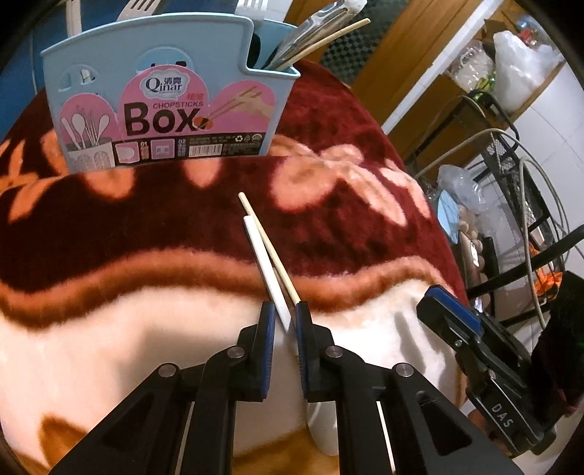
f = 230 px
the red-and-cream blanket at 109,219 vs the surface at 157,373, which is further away The red-and-cream blanket at 109,219
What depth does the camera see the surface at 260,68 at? 0.138 m
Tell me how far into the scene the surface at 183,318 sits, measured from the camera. 0.106 m
